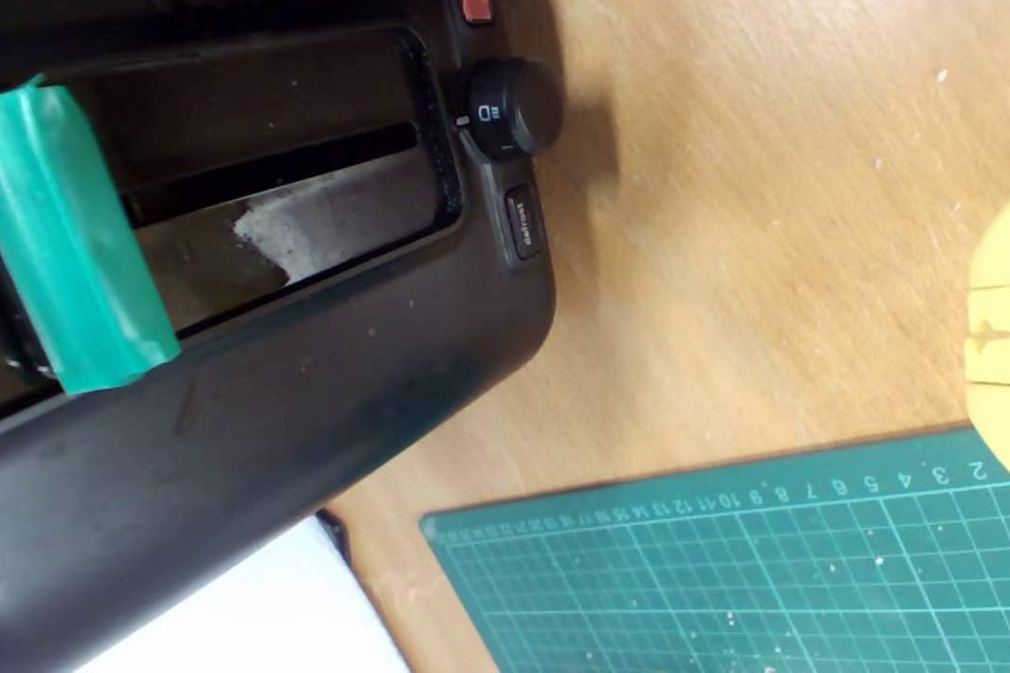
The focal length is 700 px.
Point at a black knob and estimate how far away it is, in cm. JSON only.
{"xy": [516, 107], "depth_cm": 24.9}
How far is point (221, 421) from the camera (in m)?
0.188
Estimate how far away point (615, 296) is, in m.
0.346
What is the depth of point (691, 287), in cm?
31.8
